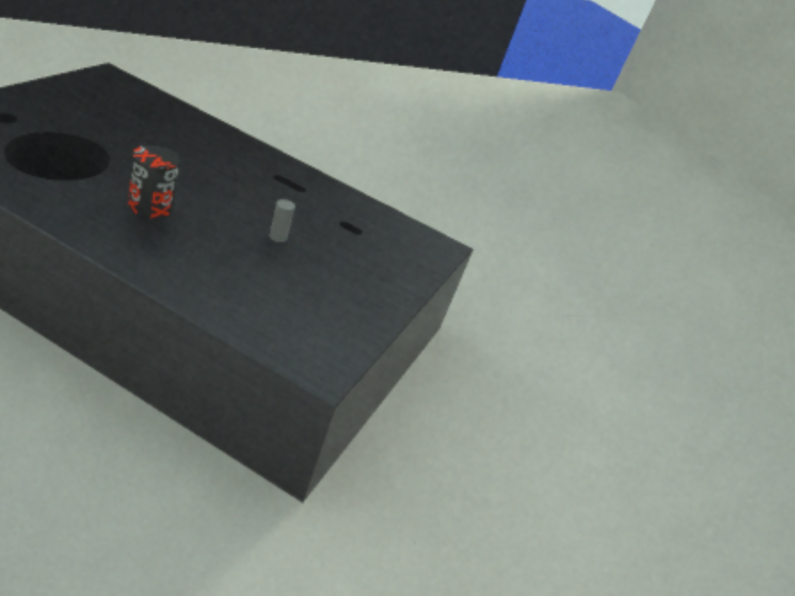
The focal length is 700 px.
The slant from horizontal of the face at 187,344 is 90 degrees.
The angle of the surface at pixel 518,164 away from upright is 90 degrees.
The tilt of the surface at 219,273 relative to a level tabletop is 0 degrees.
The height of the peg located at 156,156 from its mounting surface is 0.021 m.
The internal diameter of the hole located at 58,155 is 0.037 m.
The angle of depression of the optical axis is 35 degrees.
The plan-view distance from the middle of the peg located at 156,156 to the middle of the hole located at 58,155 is 0.045 m.
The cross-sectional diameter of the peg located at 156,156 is 0.016 m.
